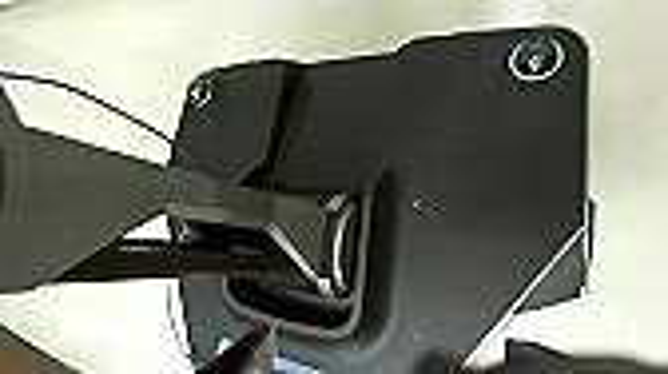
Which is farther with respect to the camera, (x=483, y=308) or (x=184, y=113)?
(x=184, y=113)

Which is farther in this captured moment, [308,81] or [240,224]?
[308,81]

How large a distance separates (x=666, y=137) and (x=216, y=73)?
30.00 inches

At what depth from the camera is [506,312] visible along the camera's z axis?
14.86 inches

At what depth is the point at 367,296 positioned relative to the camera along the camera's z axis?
1.398 ft

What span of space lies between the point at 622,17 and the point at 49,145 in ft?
2.73

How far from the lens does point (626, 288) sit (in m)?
0.56

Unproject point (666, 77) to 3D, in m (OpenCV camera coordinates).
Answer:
(0.545, -0.179, 0.587)

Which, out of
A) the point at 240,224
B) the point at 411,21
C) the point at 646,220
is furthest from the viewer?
the point at 411,21

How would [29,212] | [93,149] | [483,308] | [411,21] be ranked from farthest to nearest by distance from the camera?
[411,21] → [483,308] → [93,149] → [29,212]

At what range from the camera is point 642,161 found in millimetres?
583

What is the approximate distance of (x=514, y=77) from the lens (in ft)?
1.39

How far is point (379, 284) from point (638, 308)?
1.439ft

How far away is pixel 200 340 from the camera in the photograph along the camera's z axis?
0.57 meters

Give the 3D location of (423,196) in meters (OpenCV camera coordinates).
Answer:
(0.109, 0.012, 0.434)

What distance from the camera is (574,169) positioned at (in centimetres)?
38.3

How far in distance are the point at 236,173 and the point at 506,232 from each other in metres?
0.39

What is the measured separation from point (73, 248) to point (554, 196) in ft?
1.39

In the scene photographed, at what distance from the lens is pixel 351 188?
1.645ft

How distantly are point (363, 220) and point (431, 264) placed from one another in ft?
0.30

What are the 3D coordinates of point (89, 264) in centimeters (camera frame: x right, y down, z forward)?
(-14.9, 4.8, 21.9)

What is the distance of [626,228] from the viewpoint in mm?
577
